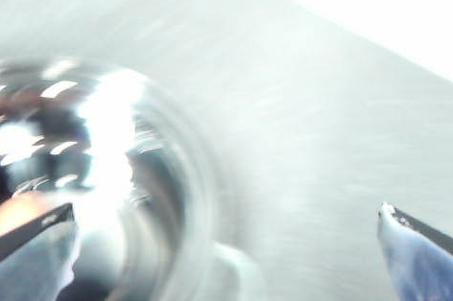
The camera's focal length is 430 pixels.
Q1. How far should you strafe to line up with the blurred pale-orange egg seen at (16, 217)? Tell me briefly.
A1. Should be 5.9 inches left.

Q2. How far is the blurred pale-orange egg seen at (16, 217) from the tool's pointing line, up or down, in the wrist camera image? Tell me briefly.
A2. Estimate: 3.8 inches down.

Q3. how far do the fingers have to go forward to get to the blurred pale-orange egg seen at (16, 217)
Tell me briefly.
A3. Something like 5.9 inches.

